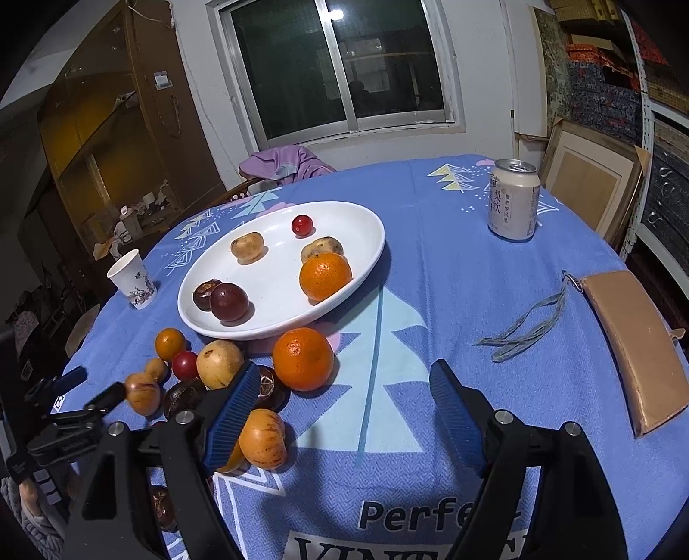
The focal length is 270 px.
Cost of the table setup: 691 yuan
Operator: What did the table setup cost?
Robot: The table setup cost 691 yuan.
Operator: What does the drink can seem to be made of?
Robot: Thin metal
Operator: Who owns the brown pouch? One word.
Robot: Unknown
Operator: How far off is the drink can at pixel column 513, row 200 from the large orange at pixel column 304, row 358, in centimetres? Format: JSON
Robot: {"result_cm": 27.0}
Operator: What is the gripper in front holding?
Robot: The gripper doesn't appear to be holding anything.
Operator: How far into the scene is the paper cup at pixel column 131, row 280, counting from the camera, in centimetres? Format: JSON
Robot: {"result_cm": 32.0}
